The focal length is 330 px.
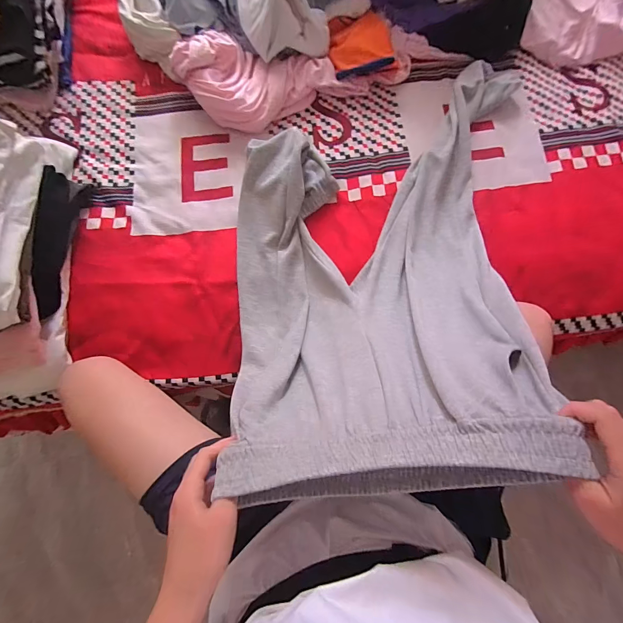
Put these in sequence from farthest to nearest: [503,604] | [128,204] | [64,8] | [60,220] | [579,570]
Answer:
[579,570] > [64,8] > [128,204] > [60,220] > [503,604]

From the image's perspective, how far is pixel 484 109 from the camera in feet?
2.372

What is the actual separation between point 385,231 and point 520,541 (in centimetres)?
94.8

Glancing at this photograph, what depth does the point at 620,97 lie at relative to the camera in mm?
743

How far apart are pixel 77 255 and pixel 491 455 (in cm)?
75.2

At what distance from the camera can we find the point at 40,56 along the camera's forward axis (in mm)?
679

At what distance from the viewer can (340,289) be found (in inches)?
22.84

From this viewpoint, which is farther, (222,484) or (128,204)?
(128,204)

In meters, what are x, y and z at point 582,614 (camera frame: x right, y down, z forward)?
(0.722, 0.808, 0.879)

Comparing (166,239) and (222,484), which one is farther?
(166,239)

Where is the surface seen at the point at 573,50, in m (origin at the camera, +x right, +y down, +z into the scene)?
(0.611, -0.609, 0.768)

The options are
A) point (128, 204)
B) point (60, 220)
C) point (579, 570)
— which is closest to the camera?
point (60, 220)

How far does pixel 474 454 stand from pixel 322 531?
0.705 ft

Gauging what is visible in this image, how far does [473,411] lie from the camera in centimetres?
33.5

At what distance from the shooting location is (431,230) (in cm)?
64.5

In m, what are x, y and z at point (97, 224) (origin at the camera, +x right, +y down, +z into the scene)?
(-0.435, -0.176, 0.668)

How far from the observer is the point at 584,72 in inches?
30.21

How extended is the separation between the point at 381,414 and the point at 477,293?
288 millimetres

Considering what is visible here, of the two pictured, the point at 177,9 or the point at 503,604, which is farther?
the point at 177,9

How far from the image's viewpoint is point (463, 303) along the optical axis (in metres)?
0.528

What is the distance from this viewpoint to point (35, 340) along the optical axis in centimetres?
54.7

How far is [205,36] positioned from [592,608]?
171.4cm

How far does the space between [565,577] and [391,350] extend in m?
0.993
